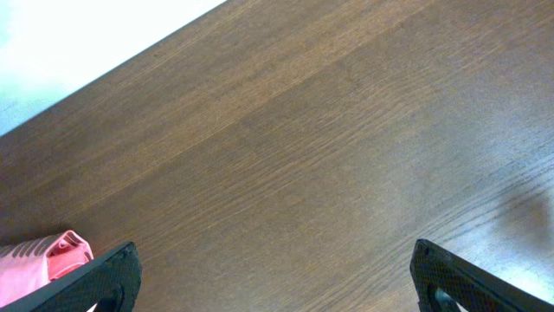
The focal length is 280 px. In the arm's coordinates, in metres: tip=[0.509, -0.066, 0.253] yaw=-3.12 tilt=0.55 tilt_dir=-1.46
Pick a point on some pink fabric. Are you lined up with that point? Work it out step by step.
Pink fabric: at (39, 260)
Where the gripper would land: (289, 202)
Gap right in the picture ≈ -0.276 m
Gap up in the picture ≈ -0.063 m
Picture right, in the arm's axes = (cos(yaw), sin(yaw)) = (cos(-3.12), sin(-3.12)) = (-1.000, -0.022)
Picture up, in the arm's axes = (-sin(yaw), cos(yaw)) = (0.022, -1.000)
Move = gap right * picture right + gap up * picture up = -0.276 * (-1.000, -0.022) + (-0.063) * (0.022, -1.000) = (0.275, 0.069) m
Target = tip + move = (0.509, -0.066) + (0.275, 0.069) = (0.784, 0.003) m
Distance to move = sqrt(0.275^2 + 0.069^2) = 0.284 m
Lined up (within 0.02 m)? 0.284 >= 0.02, so no
